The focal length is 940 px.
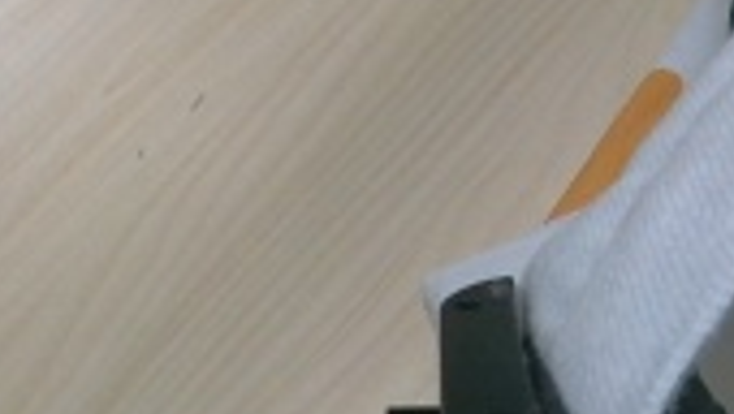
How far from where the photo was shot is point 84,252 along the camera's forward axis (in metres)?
0.404

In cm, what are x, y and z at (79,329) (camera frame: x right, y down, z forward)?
(-11.5, 5.1, 39.1)

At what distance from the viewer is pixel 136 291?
1.287ft

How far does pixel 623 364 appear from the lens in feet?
0.277

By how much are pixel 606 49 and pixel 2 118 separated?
26.6 cm

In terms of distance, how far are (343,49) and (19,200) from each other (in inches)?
6.01

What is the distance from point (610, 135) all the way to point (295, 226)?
132mm

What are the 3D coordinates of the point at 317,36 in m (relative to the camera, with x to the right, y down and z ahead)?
(-0.020, -0.073, 0.422)

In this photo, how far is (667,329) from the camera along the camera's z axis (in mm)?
83

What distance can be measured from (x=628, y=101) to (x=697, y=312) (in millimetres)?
307

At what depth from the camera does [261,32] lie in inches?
16.85

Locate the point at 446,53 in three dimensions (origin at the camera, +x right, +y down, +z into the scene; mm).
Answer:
(35, -64, 404)

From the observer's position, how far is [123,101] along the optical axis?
0.428 meters

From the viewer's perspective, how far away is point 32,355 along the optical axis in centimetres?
39.1

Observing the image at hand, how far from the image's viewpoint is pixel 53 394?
383 millimetres

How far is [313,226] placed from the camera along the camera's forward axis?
0.387 meters
